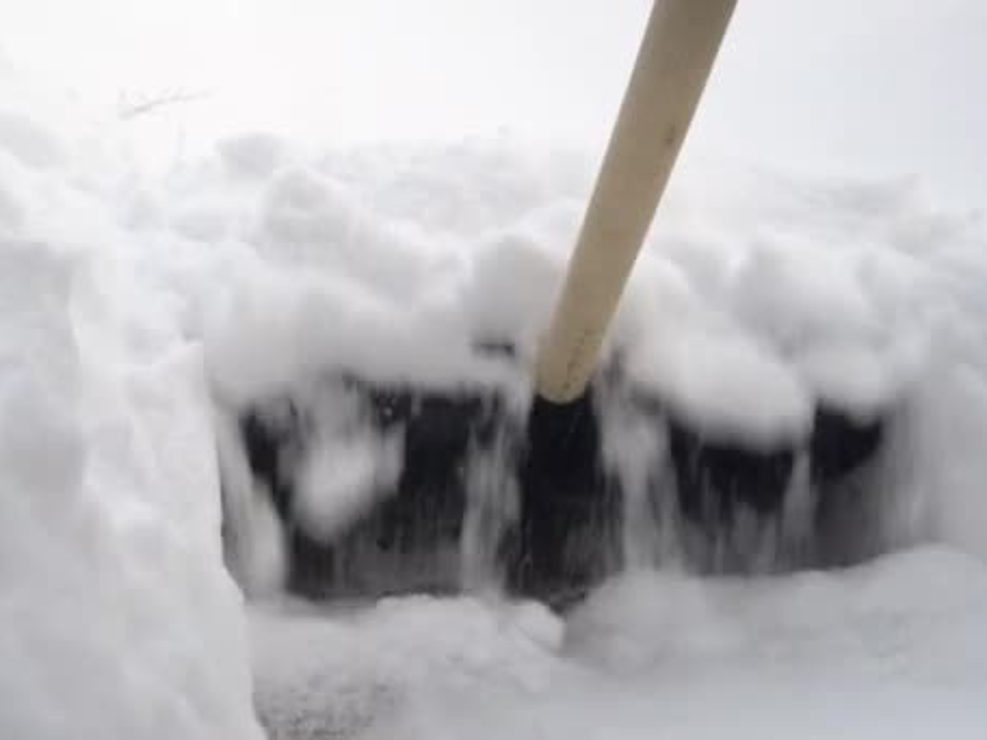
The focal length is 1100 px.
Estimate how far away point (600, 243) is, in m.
0.640
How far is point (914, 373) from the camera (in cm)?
74.7
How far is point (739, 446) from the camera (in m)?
0.744
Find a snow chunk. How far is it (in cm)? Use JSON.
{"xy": [724, 386], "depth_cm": 73.3}
